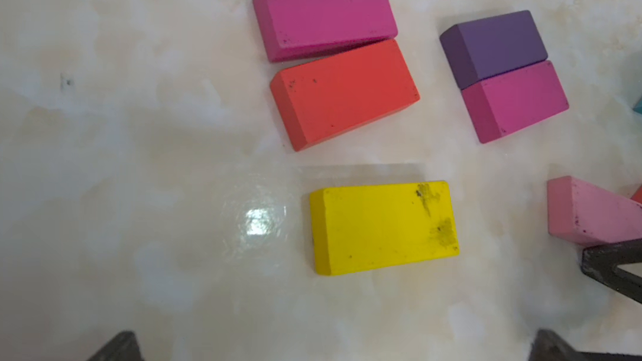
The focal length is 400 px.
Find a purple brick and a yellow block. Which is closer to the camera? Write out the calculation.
Purple brick: pixel (491, 46), depth ≈ 20.7 cm
Yellow block: pixel (376, 226), depth ≈ 15.4 cm
Compare the depths: 15.4 < 20.7
Closer: yellow block
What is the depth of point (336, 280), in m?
0.16
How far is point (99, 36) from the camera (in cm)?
14.3
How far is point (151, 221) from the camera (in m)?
0.14
